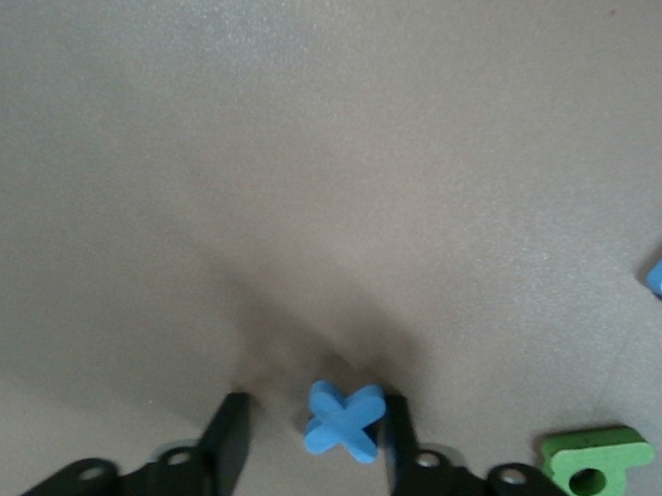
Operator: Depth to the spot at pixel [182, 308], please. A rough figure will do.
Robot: That's 15 cm.
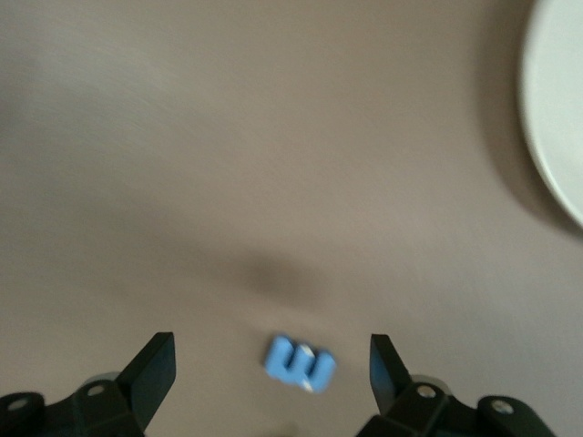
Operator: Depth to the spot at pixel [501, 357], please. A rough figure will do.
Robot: That's 22 cm.
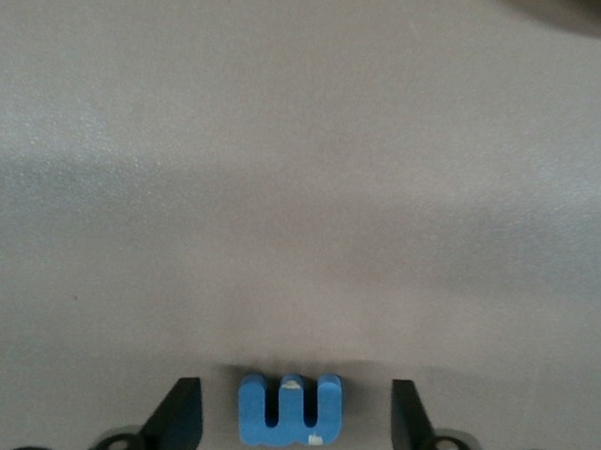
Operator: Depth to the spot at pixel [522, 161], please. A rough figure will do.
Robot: That's 16 cm.
